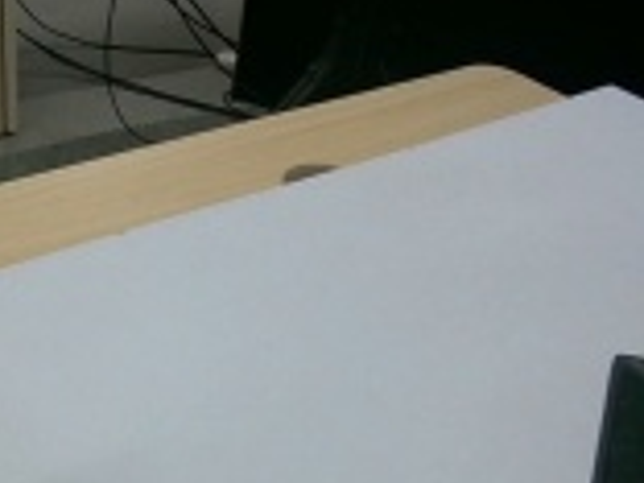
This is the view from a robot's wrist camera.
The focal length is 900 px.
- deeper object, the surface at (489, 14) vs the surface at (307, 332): the surface at (489, 14)
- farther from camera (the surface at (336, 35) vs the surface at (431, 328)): the surface at (336, 35)
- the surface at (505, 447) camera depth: 0.365 meters
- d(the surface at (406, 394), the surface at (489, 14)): 1.154 meters
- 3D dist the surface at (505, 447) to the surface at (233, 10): 2.058 meters
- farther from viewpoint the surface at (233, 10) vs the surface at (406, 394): the surface at (233, 10)
